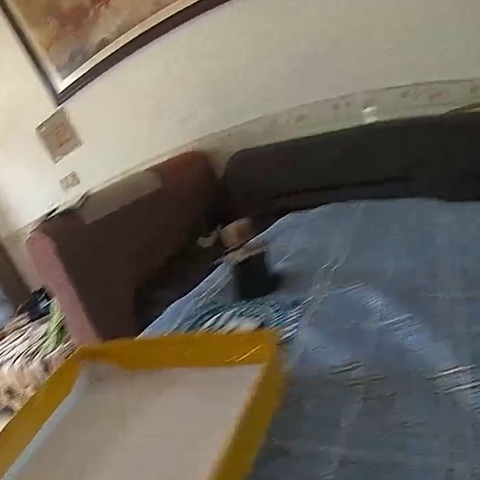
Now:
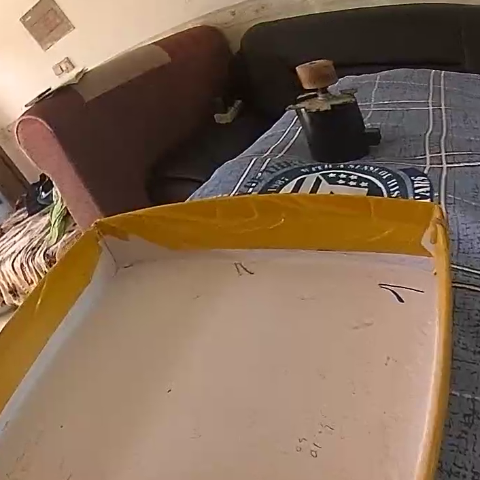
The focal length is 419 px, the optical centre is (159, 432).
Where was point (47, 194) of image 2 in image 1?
[47, 303]
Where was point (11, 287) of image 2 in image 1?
[8, 388]
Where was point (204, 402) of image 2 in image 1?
[131, 454]
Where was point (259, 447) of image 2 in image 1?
[156, 475]
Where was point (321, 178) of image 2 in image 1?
[233, 314]
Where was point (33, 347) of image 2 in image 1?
[35, 424]
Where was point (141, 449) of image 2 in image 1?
out of view
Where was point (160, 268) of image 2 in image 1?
[119, 379]
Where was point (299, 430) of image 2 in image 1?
[178, 465]
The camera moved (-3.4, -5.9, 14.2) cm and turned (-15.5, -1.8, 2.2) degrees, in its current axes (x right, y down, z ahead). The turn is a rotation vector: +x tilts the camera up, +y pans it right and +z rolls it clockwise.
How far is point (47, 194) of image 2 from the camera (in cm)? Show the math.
Match in image 1: (47, 303)
Lens distortion: too large to triangulate
Estimated depth ≈ 200.4 cm
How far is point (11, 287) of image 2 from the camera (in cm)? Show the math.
Match in image 1: (8, 388)
Lens distortion: too large to triangulate
Estimated depth ≈ 196.6 cm
